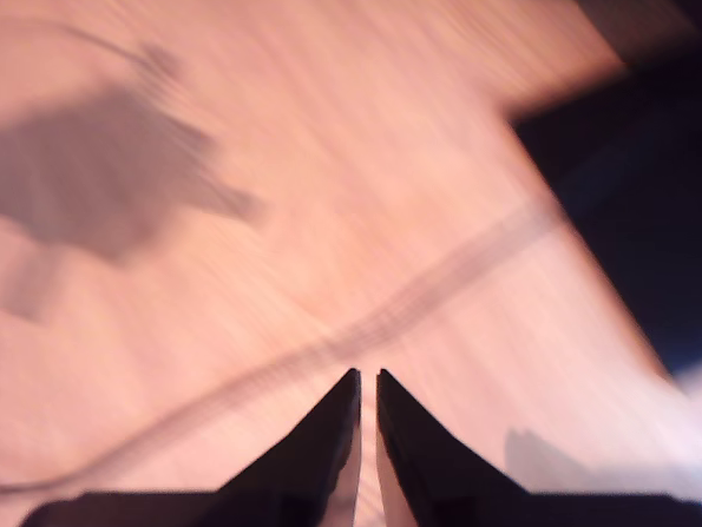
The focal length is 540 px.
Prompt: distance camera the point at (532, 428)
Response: Close to 0.268 m.

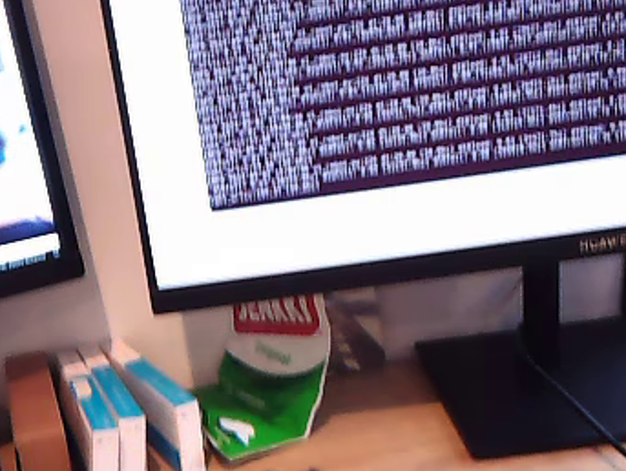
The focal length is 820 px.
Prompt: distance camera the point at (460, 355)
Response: Close to 0.644 m.

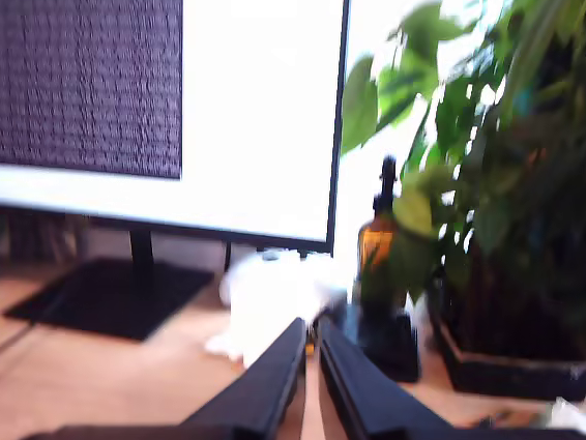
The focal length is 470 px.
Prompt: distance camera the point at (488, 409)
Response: Close to 0.410 m.

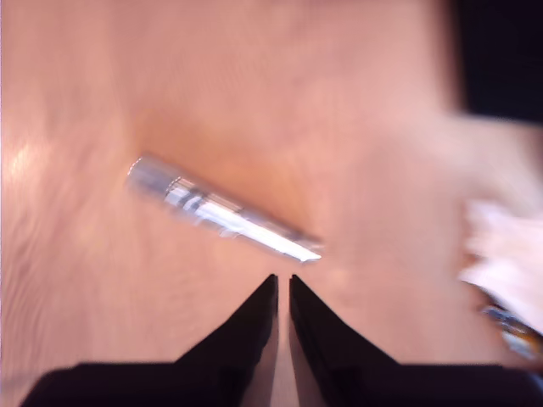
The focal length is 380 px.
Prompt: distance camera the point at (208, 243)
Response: Close to 0.222 m.

